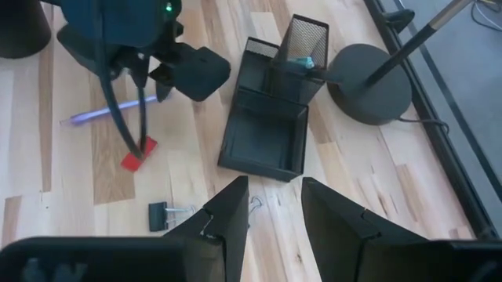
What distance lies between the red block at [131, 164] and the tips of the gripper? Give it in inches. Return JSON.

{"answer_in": 10.5}

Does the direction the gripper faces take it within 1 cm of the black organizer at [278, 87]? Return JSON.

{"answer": false}

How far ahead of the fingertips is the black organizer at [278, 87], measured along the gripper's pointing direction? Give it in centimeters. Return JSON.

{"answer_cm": 25.0}

